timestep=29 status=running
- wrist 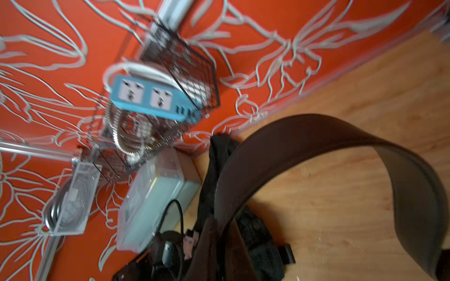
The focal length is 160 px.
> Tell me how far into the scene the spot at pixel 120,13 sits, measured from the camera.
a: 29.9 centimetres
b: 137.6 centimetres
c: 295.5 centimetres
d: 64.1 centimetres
a
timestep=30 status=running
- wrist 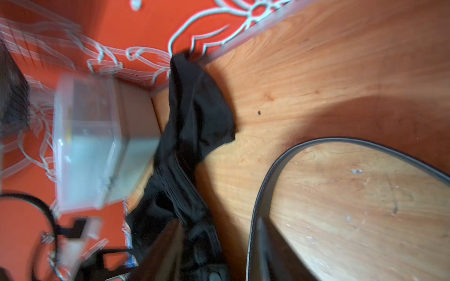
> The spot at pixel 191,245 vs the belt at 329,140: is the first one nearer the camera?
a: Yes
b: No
b
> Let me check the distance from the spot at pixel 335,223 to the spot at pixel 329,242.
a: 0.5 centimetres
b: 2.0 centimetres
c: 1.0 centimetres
b
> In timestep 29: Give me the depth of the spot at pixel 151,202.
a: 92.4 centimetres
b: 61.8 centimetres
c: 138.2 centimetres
b
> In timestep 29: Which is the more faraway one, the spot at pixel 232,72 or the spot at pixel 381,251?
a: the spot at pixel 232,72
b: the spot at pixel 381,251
a
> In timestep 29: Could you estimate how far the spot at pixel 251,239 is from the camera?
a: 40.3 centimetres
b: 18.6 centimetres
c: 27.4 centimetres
a
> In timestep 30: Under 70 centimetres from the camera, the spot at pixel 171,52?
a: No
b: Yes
b
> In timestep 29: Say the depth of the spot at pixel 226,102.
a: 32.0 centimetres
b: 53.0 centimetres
b
